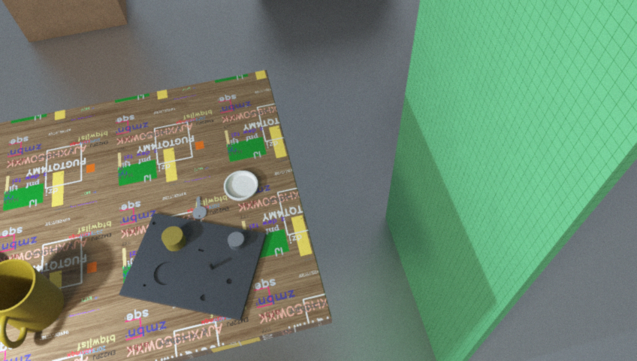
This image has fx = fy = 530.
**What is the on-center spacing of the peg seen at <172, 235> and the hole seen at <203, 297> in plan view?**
Around 11.5cm

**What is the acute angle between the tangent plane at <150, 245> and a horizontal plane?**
Around 0°

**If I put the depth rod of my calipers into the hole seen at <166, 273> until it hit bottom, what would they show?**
Around 0.5cm

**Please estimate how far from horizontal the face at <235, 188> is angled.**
Around 0°

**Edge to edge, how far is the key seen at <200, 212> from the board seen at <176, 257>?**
Around 0.6cm

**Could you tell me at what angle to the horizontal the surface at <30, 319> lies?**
Around 90°

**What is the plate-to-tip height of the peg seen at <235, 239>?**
Around 1.5cm

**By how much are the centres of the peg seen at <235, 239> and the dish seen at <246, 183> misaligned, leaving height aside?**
Around 11.5cm

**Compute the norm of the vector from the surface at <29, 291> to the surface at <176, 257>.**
Around 21.8cm

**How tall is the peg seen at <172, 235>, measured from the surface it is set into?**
Around 2.4cm

